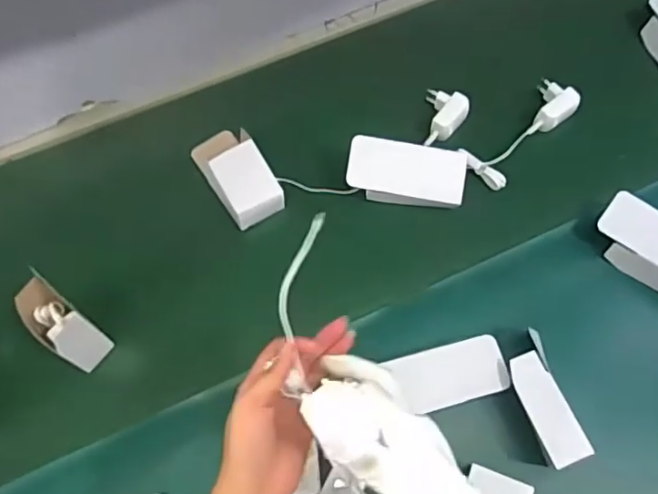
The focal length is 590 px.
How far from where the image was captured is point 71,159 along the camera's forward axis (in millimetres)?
838

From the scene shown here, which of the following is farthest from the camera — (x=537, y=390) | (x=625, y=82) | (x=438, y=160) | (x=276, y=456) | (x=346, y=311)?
(x=625, y=82)

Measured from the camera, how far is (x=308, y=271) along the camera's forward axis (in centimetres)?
80.1

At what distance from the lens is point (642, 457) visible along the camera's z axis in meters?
0.672

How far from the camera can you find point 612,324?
0.722m

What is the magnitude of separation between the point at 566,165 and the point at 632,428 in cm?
47.4

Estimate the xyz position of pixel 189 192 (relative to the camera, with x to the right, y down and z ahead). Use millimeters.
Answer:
(-188, -73, 801)

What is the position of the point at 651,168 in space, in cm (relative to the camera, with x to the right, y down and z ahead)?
(48.4, -11.8, 86.6)

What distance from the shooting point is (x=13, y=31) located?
698 millimetres

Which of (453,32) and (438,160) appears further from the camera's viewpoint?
(453,32)

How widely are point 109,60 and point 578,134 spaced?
743 millimetres

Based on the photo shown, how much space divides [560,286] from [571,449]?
21.3 cm

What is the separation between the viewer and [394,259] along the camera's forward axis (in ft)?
2.628

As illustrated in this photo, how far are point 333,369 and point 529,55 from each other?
83.8 cm

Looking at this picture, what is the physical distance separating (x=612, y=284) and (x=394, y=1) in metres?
0.522

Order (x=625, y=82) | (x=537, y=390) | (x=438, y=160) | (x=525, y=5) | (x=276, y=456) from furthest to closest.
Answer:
(x=525, y=5) → (x=625, y=82) → (x=438, y=160) → (x=537, y=390) → (x=276, y=456)

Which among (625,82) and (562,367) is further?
(625,82)

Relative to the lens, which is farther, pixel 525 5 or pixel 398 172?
pixel 525 5

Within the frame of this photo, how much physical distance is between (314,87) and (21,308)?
0.457 m

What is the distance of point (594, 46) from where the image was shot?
3.211 ft

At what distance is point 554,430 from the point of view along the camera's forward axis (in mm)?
592

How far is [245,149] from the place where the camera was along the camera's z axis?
0.752m

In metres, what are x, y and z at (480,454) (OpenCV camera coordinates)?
(0.173, 0.236, 0.662)
